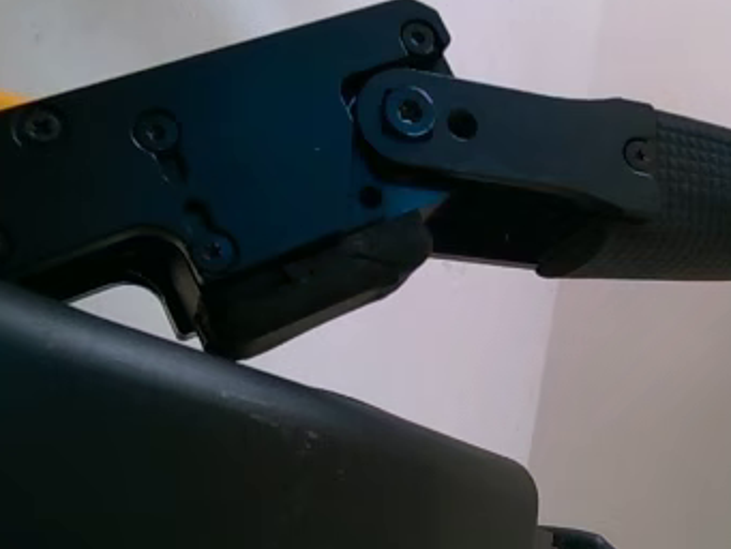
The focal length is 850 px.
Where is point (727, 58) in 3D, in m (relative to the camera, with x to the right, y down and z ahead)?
(0.367, -0.219, 0.815)

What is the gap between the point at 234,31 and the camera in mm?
321

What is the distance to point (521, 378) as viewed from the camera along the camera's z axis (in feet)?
2.226

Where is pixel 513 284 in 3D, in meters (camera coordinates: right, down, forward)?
(0.114, 0.007, 0.642)

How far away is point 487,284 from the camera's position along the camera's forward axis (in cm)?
59.2

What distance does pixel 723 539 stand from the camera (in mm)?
653

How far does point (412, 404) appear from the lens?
494 mm

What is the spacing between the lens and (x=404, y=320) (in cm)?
47.2

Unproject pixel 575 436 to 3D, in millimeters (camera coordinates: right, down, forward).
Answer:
(178, 137, 701)

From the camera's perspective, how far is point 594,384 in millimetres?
713

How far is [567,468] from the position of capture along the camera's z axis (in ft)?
2.274

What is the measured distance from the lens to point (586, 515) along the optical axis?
0.678 meters
